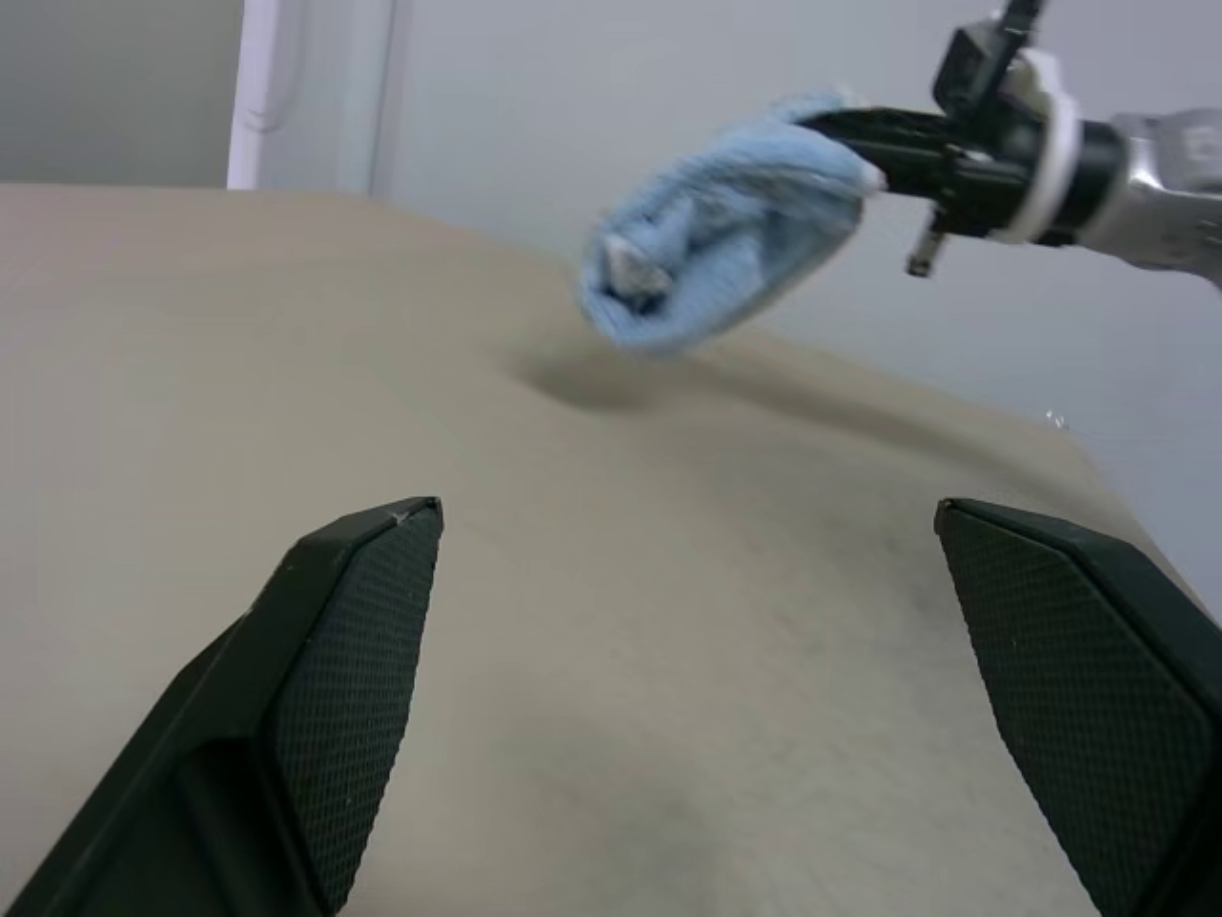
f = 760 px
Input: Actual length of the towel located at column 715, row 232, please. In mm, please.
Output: 141 mm
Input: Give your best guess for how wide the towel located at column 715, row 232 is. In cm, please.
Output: 7.2 cm
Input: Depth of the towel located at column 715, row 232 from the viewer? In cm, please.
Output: 33.5 cm
